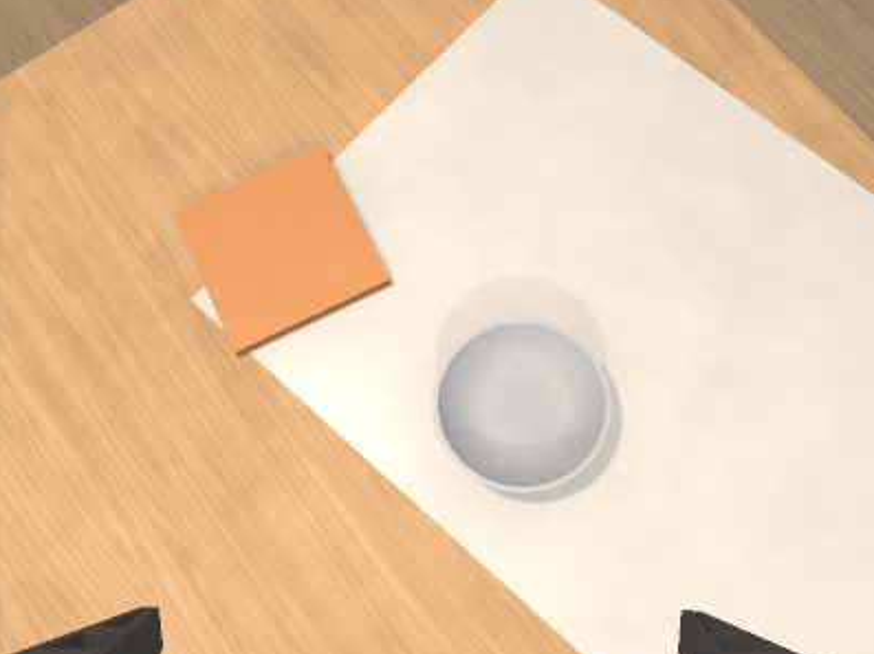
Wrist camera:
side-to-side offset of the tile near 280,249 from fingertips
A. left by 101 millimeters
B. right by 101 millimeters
A

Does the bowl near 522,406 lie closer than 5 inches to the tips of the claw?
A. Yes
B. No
B

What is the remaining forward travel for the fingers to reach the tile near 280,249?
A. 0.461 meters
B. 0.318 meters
B

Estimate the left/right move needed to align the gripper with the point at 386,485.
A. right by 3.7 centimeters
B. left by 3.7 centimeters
B

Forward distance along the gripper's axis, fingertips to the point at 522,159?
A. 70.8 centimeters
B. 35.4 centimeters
B

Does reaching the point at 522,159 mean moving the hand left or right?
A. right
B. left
A

